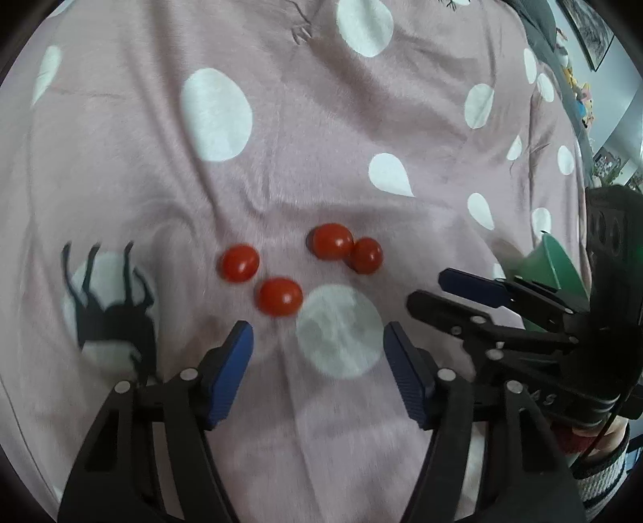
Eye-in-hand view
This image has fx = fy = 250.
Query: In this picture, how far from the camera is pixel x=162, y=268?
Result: 0.120 m
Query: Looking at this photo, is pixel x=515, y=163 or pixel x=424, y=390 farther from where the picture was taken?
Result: pixel x=515, y=163
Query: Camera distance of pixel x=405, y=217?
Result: 0.230 m
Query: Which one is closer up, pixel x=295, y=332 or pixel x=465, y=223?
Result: pixel x=295, y=332
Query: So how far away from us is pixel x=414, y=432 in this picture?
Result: 0.139 m
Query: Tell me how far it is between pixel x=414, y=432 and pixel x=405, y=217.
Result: 0.192 m
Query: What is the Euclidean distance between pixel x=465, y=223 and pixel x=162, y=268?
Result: 0.290 m
